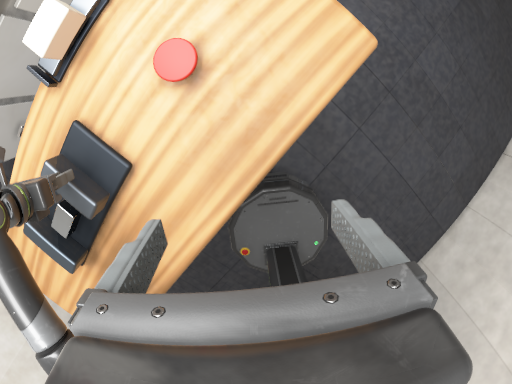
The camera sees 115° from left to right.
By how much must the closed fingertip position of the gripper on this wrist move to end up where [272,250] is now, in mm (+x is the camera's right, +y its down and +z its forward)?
(88, 270, 1080)

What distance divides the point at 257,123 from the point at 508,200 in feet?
6.58

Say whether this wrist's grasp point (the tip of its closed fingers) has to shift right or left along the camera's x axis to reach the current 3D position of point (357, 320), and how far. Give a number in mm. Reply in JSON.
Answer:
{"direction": "right", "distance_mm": 32}

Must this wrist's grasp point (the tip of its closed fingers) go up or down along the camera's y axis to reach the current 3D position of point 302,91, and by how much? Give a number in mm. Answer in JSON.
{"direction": "up", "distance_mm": 220}

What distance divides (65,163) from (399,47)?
5.424ft

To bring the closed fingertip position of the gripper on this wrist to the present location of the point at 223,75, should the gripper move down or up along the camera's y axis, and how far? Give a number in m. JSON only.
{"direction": "up", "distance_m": 0.246}

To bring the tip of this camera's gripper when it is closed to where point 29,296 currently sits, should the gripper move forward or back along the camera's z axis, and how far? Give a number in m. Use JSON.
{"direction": "forward", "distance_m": 0.063}

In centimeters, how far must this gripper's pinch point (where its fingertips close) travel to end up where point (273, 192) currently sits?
102.2

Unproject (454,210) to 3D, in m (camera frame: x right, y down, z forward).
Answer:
(1.557, 0.145, 1.574)

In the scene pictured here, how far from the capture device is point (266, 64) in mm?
452

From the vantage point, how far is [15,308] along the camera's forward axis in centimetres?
20.3

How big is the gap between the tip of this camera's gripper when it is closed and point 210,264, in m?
1.56

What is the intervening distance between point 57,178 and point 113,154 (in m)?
0.14

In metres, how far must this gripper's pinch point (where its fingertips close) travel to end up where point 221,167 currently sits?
0.37

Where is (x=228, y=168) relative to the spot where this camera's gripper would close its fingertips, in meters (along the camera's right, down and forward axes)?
(-0.051, -0.069, 0.361)

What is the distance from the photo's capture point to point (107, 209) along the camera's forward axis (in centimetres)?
52.6

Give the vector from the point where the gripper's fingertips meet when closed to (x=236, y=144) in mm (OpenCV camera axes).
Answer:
(-34, -116, 344)

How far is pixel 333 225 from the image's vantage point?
6.29 inches

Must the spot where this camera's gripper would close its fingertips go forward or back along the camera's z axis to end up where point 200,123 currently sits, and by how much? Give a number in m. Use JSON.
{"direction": "forward", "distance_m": 0.326}

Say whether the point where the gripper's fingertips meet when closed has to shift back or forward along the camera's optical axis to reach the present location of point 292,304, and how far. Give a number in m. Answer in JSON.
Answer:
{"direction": "back", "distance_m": 0.097}
